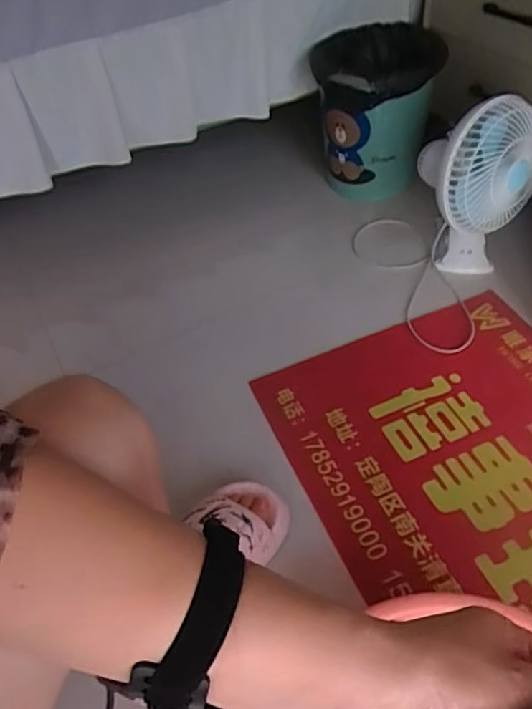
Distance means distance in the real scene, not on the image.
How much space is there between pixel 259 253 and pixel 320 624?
4.137ft

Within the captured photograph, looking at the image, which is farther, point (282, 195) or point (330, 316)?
point (282, 195)

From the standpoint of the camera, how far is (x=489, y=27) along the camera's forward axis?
1.005 meters

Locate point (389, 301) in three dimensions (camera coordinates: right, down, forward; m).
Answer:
(0.259, -0.112, 1.185)

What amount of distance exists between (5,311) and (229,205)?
0.569 m

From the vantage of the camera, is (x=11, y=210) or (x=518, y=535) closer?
(x=518, y=535)

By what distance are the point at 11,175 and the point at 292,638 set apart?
49.19 inches

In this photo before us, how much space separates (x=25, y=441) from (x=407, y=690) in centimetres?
20.8

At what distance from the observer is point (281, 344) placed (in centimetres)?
128.6

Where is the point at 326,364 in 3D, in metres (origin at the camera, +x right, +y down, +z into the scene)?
(0.103, 0.016, 0.966)

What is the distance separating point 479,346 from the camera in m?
0.968

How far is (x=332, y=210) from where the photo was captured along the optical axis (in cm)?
138.9

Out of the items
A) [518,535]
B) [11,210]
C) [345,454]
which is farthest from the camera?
[11,210]

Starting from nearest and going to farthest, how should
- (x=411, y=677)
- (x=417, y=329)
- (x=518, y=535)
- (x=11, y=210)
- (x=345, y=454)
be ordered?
(x=411, y=677)
(x=518, y=535)
(x=345, y=454)
(x=417, y=329)
(x=11, y=210)

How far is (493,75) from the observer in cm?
108.5

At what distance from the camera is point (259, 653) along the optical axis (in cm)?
25.2

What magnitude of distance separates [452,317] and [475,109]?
343mm

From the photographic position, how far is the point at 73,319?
131.4cm

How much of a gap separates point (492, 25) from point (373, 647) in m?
1.093

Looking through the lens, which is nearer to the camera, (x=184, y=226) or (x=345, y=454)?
(x=345, y=454)

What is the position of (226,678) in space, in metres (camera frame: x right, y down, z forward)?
(-0.018, 0.145, 0.254)

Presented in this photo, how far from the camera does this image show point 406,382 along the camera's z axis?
923 millimetres

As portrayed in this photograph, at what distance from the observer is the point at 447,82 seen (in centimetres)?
108.0
